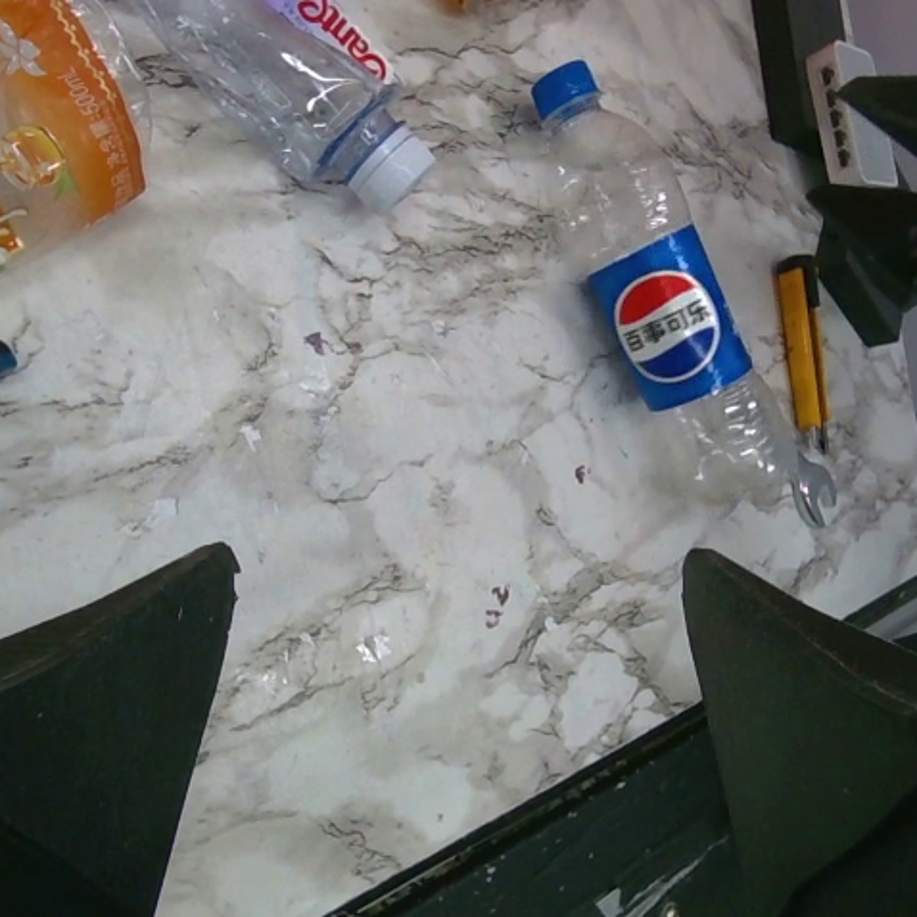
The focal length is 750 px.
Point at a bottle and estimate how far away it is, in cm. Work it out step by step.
Position in the image: (300, 96)
Edges: (248, 135), (315, 37)
Apparent size = √((315 − 248)² + (135 − 37)²) = 119 px
True size ≈ 4.3 cm
Distance from the camera = focal length × true size ÷ apparent size = 750 × 4.3 ÷ 119 = 27.1 cm
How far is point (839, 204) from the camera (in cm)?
41.9
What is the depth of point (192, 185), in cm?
26.6
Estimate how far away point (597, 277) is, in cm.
37.0
